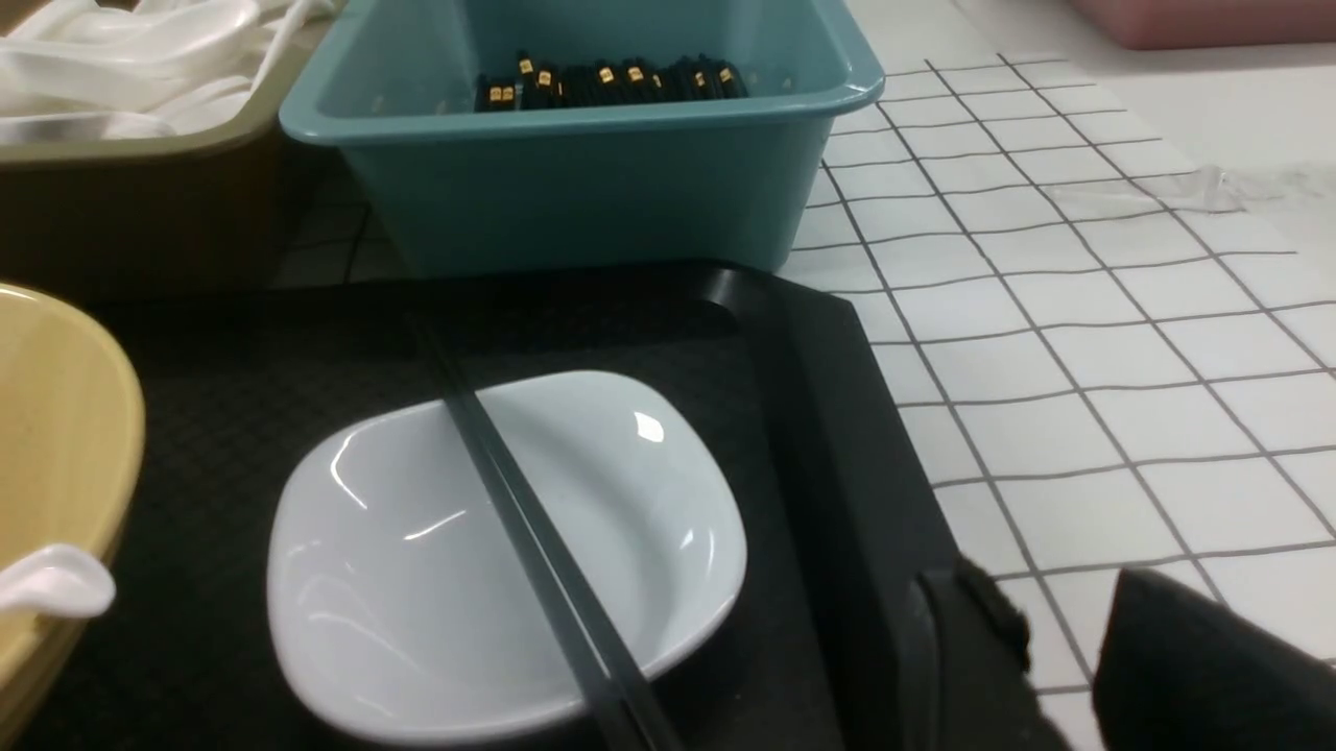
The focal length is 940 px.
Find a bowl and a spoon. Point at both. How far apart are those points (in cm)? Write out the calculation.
Bowl: pixel (71, 400), depth ≈ 25.3 cm
Spoon: pixel (57, 582), depth ≈ 18.7 cm
Gap across the image ≈ 5.4 cm
Depth gap = 25.3 - 18.7 = 6.6 cm
Total distance = √(gap across the image² + depth gap²) = √(5.4² + 6.6²) = 8.5 cm
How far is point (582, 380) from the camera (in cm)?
31.9
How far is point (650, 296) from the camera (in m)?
0.380
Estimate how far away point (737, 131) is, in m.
0.323
